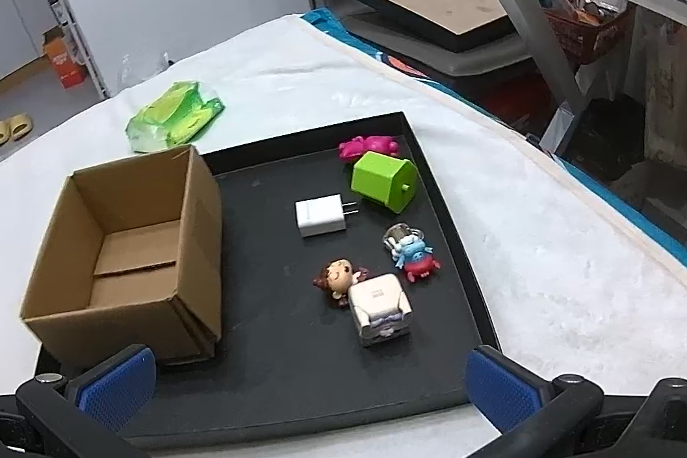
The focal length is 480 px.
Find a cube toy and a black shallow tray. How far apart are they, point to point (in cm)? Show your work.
Cube toy: pixel (387, 180), depth ~ 44.8 cm
Black shallow tray: pixel (289, 367), depth ~ 38.4 cm
Offset across the image ~ 18.2 cm
Depth offset = 44.8 - 38.4 = 6.4 cm
Total distance = sqrt(offset across the image**2 + depth offset**2) = sqrt(18.2**2 + 6.4**2) = 19.3 cm
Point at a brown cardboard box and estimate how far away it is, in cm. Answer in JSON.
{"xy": [127, 267], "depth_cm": 47.6}
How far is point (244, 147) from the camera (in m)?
0.550
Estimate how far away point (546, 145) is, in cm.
80.7
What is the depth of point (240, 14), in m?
1.726
